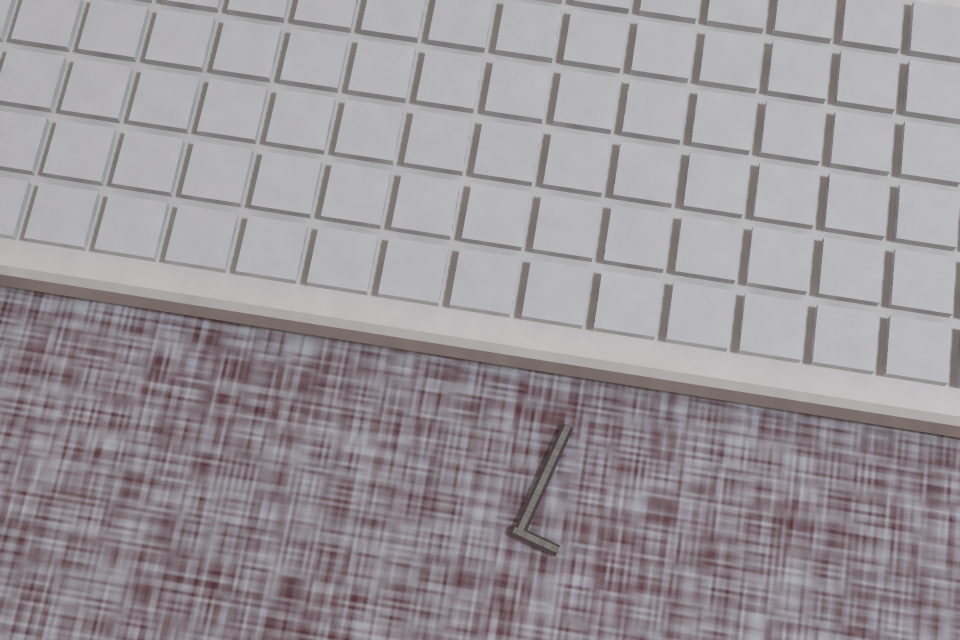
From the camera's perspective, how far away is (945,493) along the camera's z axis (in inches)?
14.91

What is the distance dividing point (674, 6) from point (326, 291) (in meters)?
0.127

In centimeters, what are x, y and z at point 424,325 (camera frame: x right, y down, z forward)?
(-1.5, 0.1, 37.7)

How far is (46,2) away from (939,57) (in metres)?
0.250

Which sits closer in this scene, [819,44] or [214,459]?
[214,459]

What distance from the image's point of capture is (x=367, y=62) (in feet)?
1.307

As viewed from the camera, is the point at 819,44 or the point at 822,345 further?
the point at 819,44

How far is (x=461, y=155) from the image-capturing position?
1.278 feet

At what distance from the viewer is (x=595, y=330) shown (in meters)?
0.377

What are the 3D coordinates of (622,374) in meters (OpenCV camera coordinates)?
(0.037, 0.014, 0.377)

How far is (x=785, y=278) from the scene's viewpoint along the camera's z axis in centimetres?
37.9

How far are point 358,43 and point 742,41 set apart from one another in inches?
4.21

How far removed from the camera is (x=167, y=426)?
382mm

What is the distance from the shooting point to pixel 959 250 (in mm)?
386

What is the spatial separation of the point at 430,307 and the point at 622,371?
5.3 cm

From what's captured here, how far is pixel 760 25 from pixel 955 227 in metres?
0.078

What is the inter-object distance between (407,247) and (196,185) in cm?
5.9

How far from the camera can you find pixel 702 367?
37.4 centimetres

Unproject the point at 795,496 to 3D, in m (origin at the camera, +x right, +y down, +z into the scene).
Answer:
(0.083, 0.046, 0.378)

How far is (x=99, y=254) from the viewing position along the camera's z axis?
0.383 meters
